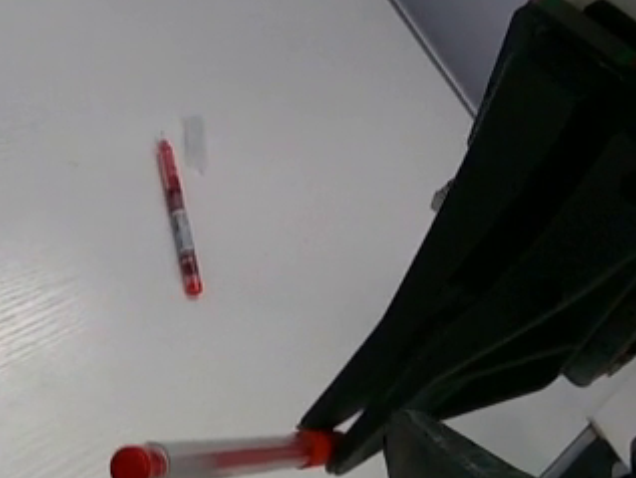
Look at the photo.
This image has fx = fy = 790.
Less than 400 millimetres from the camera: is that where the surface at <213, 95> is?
no
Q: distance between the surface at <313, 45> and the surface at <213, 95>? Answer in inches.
5.6 inches
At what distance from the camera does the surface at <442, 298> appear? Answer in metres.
0.212 metres
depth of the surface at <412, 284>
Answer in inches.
8.5 inches
